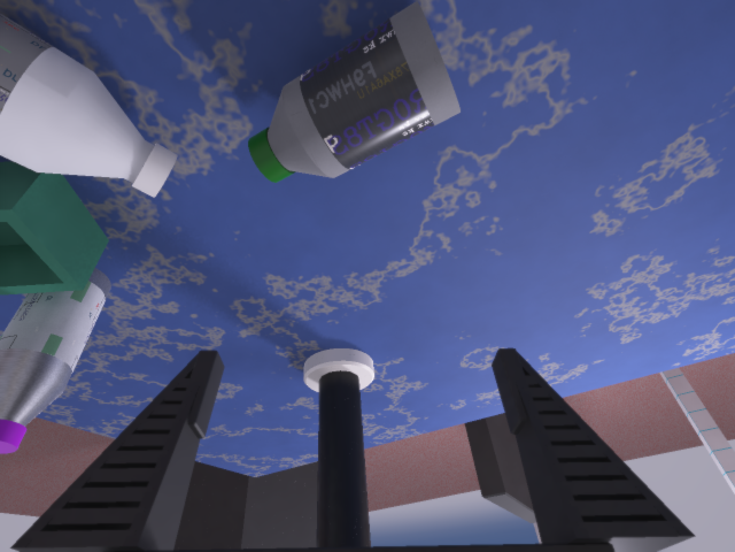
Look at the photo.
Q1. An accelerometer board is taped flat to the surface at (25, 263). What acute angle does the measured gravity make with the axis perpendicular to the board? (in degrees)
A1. 90

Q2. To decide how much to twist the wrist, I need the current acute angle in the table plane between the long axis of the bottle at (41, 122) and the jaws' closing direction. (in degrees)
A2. 42

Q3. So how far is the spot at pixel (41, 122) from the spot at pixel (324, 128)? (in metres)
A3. 0.13

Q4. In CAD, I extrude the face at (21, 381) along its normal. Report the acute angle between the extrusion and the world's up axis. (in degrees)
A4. 66

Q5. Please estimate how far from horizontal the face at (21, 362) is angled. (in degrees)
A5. 89

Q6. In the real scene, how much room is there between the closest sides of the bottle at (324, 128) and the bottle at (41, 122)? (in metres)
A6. 0.05

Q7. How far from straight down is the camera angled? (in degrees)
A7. 49

